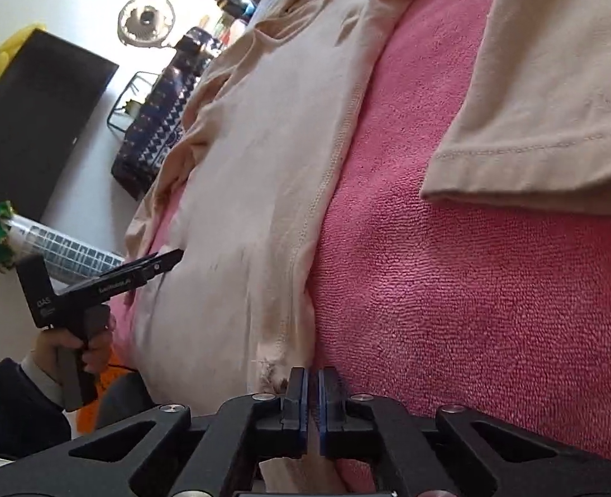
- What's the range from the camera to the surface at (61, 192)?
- 161.6 centimetres
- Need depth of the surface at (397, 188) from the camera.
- 15.9 centimetres
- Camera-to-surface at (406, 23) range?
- 23.0 centimetres
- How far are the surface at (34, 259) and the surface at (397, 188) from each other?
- 39.0 centimetres
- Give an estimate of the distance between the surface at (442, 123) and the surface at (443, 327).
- 8.6 centimetres
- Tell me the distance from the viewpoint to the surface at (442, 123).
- 15.8 centimetres
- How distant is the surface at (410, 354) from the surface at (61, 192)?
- 188.1 centimetres
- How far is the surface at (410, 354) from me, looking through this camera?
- 12.7 centimetres
